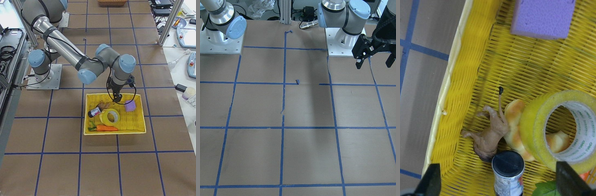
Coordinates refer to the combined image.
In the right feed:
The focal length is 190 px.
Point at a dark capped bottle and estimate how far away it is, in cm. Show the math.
Location: (507, 171)
Opposite edges: (494, 173), (523, 173)
Span in pixels = 523 - 494 = 29 px
Physical span ~ 4.1 cm
Distance from the camera = focal length * physical span / span in pixels = 190 * 4.1 / 29 = 26.9 cm
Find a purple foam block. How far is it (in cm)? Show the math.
Location: (543, 18)
Opposite edges: (512, 19), (571, 19)
Span in pixels = 571 - 512 = 59 px
Physical span ~ 6.6 cm
Distance from the camera = focal length * physical span / span in pixels = 190 * 6.6 / 59 = 21.3 cm
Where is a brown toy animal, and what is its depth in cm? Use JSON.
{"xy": [490, 137], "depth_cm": 28.4}
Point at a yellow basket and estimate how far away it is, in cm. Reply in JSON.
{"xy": [453, 81], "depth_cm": 24.9}
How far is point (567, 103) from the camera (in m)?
0.266
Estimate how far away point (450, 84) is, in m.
0.245
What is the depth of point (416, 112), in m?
0.333
